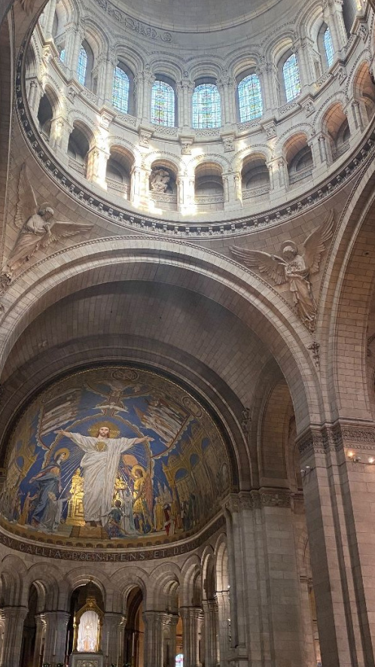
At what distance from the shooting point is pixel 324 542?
15750mm

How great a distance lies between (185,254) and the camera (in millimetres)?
20148

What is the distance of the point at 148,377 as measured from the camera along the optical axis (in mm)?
25457

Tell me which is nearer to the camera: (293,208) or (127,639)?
(293,208)

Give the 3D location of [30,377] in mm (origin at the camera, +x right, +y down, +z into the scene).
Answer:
(-5755, 1612, 23371)

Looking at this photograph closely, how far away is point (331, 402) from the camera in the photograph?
1774cm

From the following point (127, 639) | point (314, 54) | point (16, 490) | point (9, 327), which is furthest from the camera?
point (127, 639)

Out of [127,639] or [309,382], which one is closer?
[309,382]

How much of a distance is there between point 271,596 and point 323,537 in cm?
605

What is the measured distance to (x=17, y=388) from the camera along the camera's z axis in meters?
23.1

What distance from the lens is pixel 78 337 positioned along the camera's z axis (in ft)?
78.6

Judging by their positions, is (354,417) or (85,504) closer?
(354,417)

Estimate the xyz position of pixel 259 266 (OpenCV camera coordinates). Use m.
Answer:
(2.25, -2.09, 19.97)

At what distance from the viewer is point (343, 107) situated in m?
19.6

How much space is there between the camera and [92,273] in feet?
63.9

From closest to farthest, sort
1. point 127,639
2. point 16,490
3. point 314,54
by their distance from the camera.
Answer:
point 314,54, point 16,490, point 127,639

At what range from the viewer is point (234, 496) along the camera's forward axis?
23.1 metres

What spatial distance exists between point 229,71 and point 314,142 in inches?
242

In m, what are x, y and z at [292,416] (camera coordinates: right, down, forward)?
(3.89, 3.08, 23.79)

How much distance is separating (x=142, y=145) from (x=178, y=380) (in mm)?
8846

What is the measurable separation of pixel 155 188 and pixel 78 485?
14.6 metres

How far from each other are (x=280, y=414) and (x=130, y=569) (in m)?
12.0

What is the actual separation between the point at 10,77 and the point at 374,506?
13.5 metres
